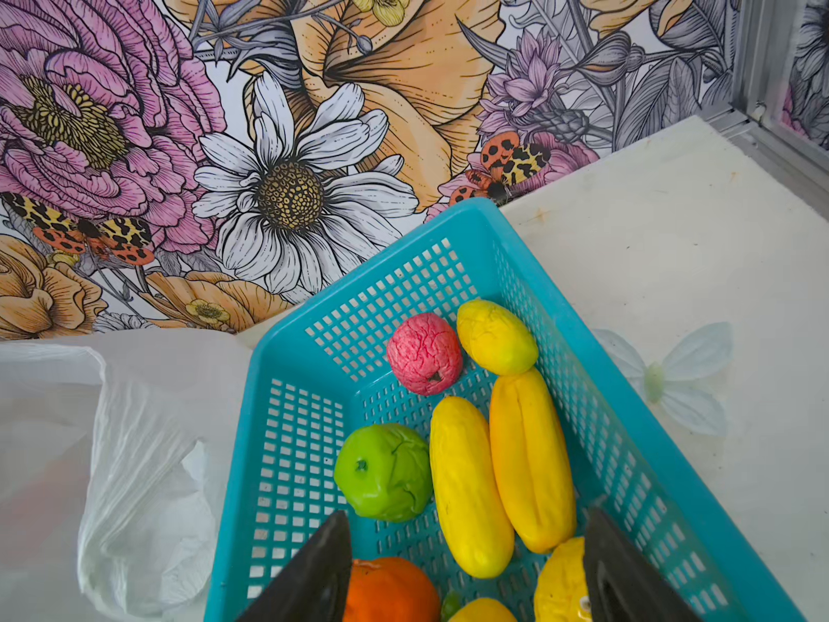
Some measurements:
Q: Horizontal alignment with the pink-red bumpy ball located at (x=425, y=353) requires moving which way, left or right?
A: Should be left.
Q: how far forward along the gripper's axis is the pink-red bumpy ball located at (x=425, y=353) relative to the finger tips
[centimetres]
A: Still 18.6cm.
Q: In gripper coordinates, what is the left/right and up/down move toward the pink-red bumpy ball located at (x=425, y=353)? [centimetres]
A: It's 3.7cm to the left and 6.1cm down.
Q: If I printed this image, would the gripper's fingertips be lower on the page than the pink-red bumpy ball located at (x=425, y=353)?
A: Yes.
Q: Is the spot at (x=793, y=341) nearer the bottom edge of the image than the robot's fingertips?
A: No.
